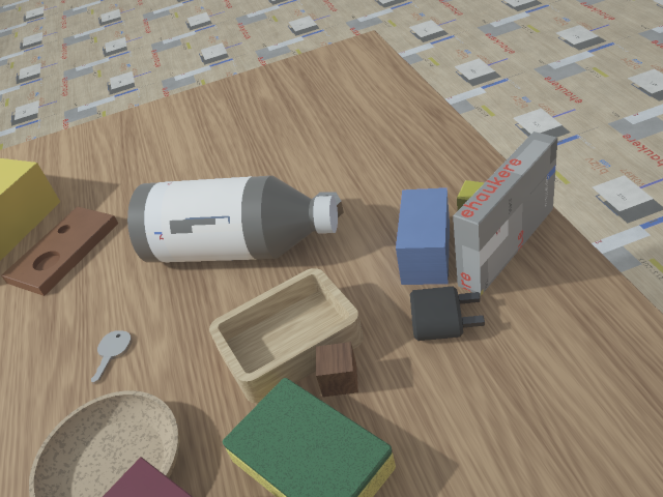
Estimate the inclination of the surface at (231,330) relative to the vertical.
~1 degree

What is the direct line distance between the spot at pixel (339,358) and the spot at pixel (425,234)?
~0.117m

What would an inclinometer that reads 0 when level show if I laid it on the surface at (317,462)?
~0 degrees

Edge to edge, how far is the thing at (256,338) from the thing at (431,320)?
~0.036m

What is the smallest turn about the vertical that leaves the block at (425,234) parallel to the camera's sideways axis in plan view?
~81 degrees

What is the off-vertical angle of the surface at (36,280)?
~89 degrees

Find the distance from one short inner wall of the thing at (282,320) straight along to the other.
~0.082m

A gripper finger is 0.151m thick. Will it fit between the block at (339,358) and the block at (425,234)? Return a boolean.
false

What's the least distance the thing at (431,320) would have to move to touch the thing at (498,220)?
~0.006m

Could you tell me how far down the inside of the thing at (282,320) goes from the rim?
~0.020m

